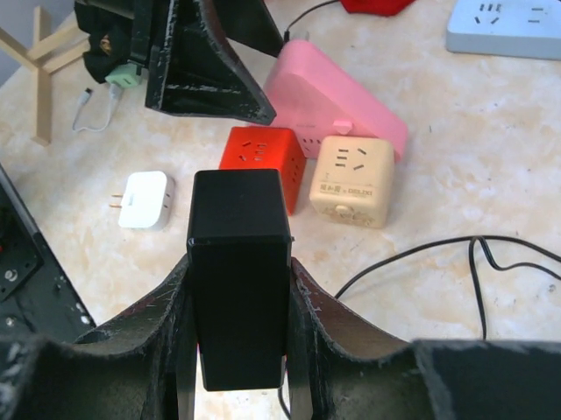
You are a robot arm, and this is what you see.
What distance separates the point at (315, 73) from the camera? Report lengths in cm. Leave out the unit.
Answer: 26.7
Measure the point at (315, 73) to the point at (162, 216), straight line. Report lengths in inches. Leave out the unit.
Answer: 8.6
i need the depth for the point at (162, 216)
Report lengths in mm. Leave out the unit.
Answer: 389
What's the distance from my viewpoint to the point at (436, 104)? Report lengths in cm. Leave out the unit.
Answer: 35.6
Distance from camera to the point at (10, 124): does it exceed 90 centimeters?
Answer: nope
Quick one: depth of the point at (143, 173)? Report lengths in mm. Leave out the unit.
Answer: 411
